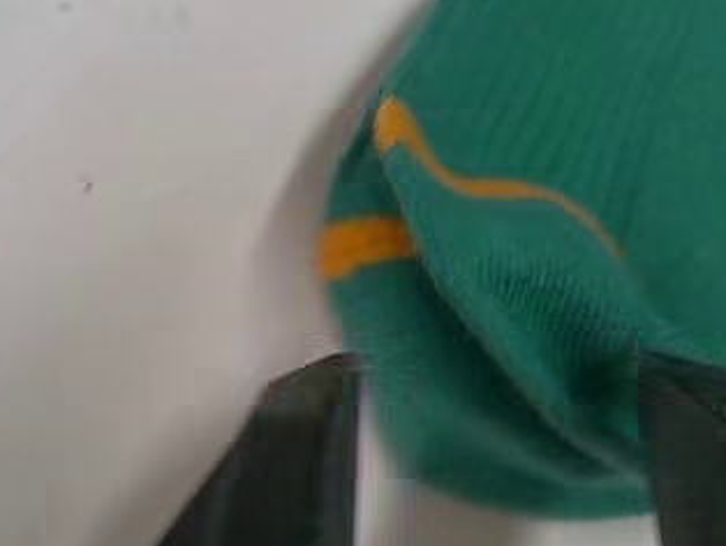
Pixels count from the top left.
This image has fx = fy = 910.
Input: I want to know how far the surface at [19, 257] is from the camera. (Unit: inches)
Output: Approximately 4.5 inches.
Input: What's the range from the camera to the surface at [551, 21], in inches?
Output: Depth: 5.6 inches.
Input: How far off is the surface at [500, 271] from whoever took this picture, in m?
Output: 0.105 meters or so.
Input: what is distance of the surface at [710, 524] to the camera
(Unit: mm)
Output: That's 75 millimeters.
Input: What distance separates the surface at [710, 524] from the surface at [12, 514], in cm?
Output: That's roughly 7.2 centimeters.
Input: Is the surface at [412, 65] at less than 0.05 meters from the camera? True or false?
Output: False
